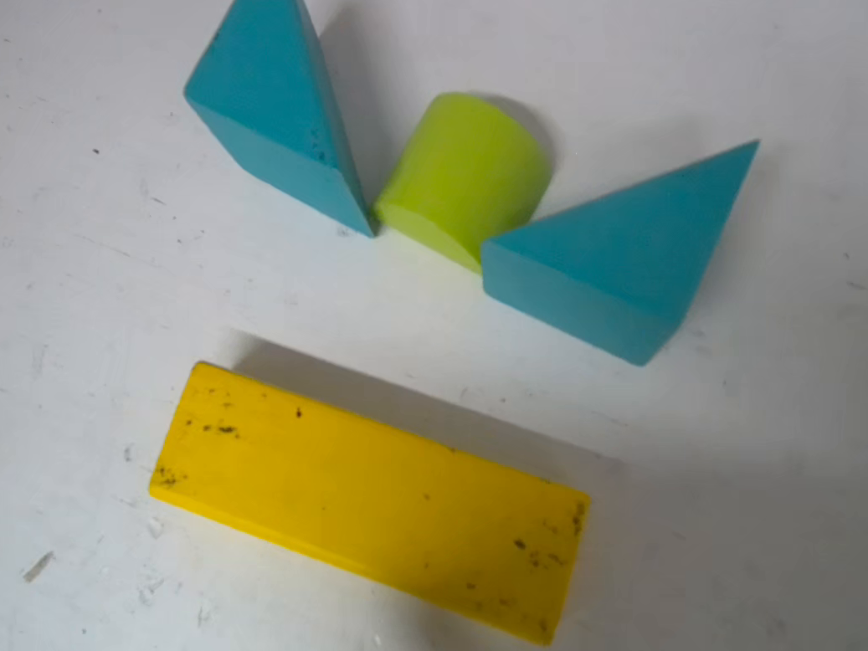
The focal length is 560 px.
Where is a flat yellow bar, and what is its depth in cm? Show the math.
Location: (372, 500)
Edge pixels: (170, 428), (572, 573)
Size in the image = √((572 - 170)² + (573 - 428)²) = 427 px
Actual size ≈ 9.0 cm
Distance from the camera = focal length · actual size / size in the image = 560 · 9.0 / 427 = 11.8 cm
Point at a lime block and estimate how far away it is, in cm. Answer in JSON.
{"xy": [463, 170], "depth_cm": 12.6}
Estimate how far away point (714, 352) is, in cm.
13.3
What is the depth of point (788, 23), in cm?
14.5
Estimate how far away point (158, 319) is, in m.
0.142
